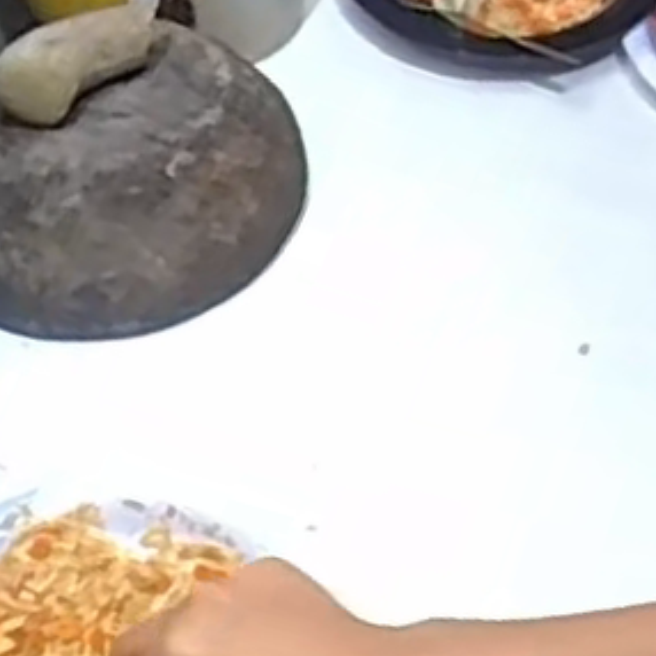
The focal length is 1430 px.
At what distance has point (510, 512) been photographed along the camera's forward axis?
2.775 ft

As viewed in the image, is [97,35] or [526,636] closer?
[526,636]

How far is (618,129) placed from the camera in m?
0.92

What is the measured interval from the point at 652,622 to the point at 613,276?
39.0 centimetres

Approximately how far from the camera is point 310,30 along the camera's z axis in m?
0.96

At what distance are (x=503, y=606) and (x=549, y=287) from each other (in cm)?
19.3

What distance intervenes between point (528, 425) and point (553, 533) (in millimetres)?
66

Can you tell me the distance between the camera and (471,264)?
88.1cm

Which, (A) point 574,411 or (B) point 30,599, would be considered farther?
(A) point 574,411

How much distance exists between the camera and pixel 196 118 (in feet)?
2.75

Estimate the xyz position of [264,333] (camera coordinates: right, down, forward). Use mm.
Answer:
(-39, 4, 900)

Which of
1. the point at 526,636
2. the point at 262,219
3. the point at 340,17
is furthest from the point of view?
the point at 340,17

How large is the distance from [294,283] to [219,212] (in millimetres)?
108

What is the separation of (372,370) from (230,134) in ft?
0.54

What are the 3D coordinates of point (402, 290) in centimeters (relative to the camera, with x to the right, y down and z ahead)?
(4.6, -2.3, 88.4)

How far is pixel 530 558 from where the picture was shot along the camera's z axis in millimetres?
848

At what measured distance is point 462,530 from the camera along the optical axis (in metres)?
0.85

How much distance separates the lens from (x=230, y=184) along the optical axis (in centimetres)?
82.3

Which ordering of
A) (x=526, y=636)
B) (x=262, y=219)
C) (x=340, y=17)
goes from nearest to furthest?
(x=526, y=636), (x=262, y=219), (x=340, y=17)

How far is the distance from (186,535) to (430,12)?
1.373 ft

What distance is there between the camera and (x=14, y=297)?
0.81m

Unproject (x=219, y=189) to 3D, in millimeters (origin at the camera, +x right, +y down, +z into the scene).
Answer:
(-61, -79, 821)

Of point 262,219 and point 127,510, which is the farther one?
point 262,219
